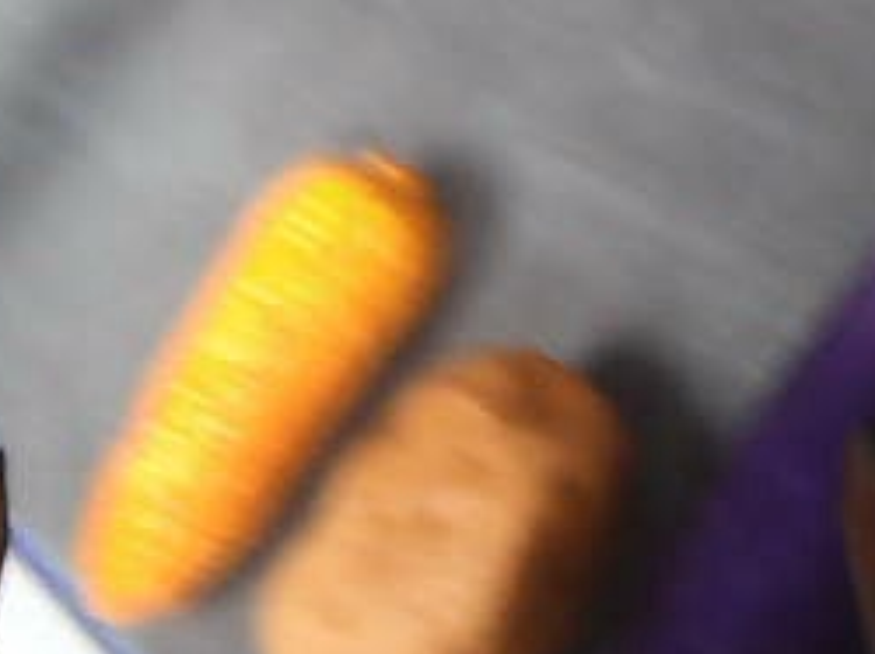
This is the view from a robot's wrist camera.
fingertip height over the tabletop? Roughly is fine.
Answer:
215 mm
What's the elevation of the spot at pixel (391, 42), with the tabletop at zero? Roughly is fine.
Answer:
0 mm
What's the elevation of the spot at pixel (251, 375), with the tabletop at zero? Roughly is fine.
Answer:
34 mm
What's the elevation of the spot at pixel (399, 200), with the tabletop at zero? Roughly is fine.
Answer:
25 mm
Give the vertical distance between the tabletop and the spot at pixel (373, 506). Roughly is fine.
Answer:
52 mm
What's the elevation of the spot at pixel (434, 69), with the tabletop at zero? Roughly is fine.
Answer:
0 mm
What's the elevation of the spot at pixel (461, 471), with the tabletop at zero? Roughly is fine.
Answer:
48 mm
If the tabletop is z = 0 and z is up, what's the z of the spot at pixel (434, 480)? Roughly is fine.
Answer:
49 mm
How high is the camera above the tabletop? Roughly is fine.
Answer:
314 mm
